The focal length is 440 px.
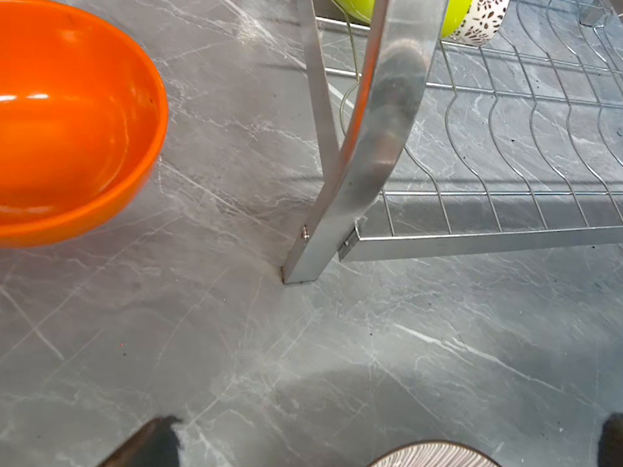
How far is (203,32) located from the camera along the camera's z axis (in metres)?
0.310

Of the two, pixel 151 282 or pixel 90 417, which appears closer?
pixel 90 417

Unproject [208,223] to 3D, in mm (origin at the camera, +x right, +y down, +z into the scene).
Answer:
(-55, -6, 260)

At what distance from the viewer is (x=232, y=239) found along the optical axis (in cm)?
26.0

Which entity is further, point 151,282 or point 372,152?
point 151,282

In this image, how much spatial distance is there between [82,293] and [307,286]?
10.8 cm

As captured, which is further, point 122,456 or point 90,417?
point 90,417

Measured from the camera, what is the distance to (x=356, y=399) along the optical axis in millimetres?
242

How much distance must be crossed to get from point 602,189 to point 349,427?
0.293 m

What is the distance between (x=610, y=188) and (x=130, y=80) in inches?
14.94

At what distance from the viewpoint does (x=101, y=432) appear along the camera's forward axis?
216 mm

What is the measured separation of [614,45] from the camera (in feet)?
1.467

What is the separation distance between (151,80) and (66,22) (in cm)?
4.6

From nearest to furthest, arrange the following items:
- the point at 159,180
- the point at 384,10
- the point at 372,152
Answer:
the point at 384,10 → the point at 372,152 → the point at 159,180

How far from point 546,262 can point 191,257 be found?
0.797 feet

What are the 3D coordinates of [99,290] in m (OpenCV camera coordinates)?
(-0.099, 0.024, 0.237)

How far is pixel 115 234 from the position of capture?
0.248m

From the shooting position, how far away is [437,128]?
33.0 centimetres

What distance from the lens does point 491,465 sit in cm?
18.4

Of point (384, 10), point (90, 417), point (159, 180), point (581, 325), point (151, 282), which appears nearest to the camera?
point (384, 10)

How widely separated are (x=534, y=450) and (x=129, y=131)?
0.278 metres

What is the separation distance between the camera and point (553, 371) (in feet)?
0.894

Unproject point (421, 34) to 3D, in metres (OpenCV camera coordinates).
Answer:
(0.032, -0.055, 0.120)
